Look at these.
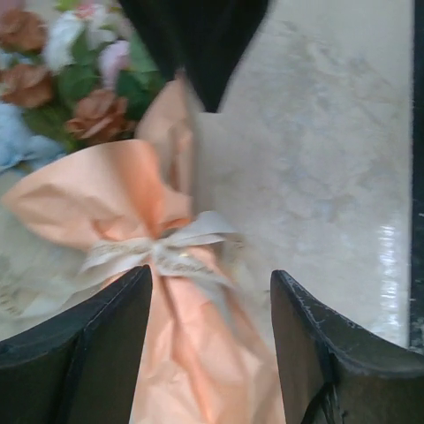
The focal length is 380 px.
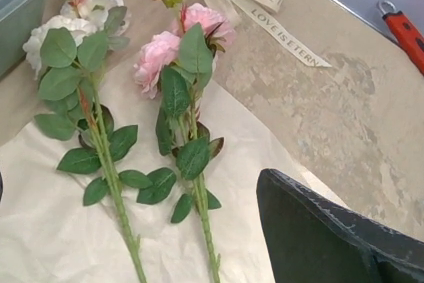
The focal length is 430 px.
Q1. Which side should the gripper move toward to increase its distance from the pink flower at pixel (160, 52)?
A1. left

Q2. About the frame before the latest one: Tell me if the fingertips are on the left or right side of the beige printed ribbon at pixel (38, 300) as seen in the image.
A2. right

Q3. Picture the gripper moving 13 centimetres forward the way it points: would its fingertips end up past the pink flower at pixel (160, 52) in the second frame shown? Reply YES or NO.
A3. NO

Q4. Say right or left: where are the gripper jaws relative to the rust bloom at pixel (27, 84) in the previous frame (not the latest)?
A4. right

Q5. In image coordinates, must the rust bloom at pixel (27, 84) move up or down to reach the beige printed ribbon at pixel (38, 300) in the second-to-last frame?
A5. down

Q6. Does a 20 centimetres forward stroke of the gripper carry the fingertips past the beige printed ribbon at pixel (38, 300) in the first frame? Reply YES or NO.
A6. YES

